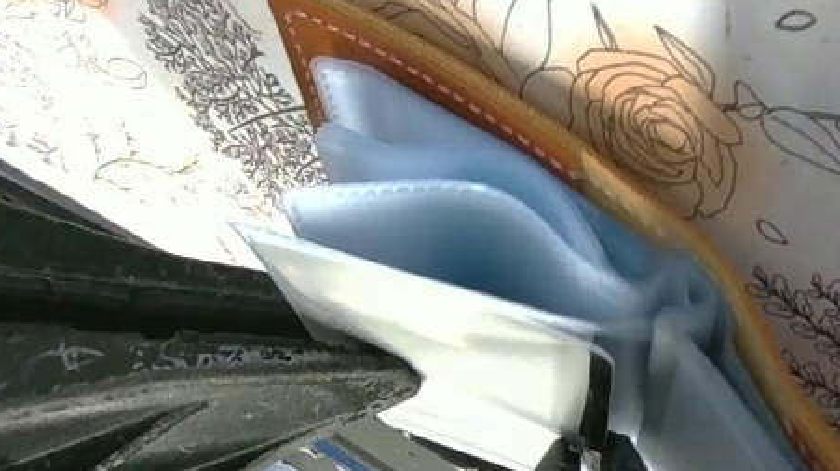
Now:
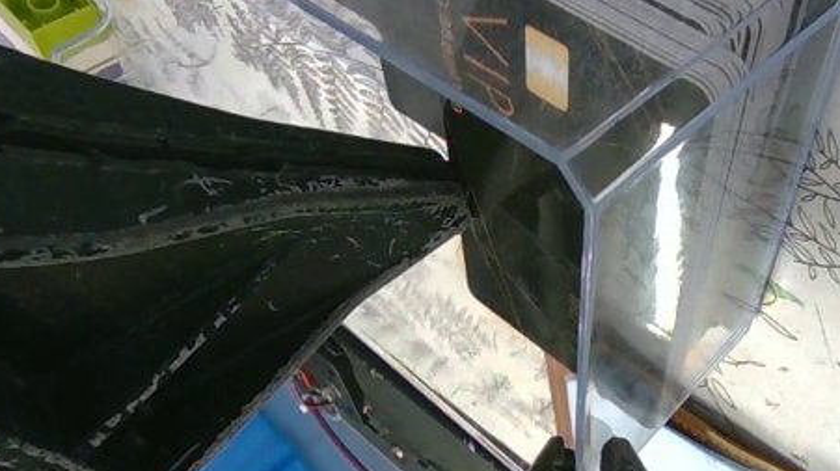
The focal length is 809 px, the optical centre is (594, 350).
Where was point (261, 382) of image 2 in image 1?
moved
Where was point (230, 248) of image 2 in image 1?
moved
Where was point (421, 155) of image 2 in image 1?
moved
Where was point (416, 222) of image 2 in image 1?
moved
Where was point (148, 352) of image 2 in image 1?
moved
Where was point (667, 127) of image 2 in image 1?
out of view
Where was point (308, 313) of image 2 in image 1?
moved
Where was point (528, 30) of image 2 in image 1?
out of view
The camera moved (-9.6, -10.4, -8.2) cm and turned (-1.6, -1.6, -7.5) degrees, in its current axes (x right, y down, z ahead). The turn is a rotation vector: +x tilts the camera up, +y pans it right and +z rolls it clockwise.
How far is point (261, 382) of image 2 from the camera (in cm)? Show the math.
Match in image 1: it moved, so can't triangulate
Depth: about 14.9 cm
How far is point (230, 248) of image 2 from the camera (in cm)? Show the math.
Match in image 1: it moved, so can't triangulate
Depth: about 12.6 cm
